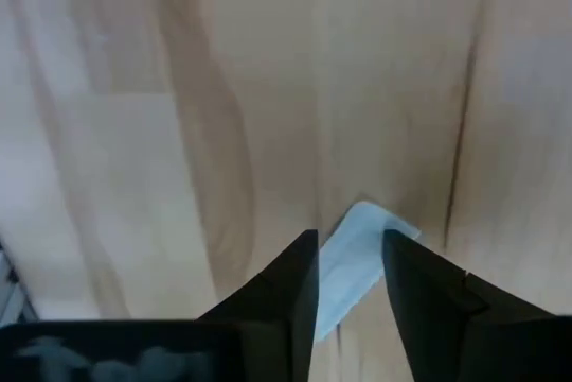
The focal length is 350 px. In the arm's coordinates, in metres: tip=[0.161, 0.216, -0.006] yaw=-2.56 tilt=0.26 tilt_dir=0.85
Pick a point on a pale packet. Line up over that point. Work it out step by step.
Pale packet: pixel (350, 260)
Going straight down, the gripper lands at: (360, 249)
Error right in the picture ≈ -0.003 m
Error up in the picture ≈ -0.005 m
Picture right, in the arm's axes = (cos(yaw), sin(yaw)) = (cos(-2.56), sin(-2.56)) = (-0.836, -0.549)
Picture up, in the arm's axes = (-sin(yaw), cos(yaw)) = (0.549, -0.836)
Move = error right * picture right + error up * picture up = -0.003 * (-0.836, -0.549) + (-0.005) * (0.549, -0.836) = (0.000, 0.006) m
Target = tip + move = (0.161, 0.216) + (0.000, 0.006) = (0.161, 0.222) m
Distance to move = sqrt(0.000^2 + 0.006^2) = 0.006 m
Already lined up (within 0.02 m)? 0.006 < 0.02, so yes
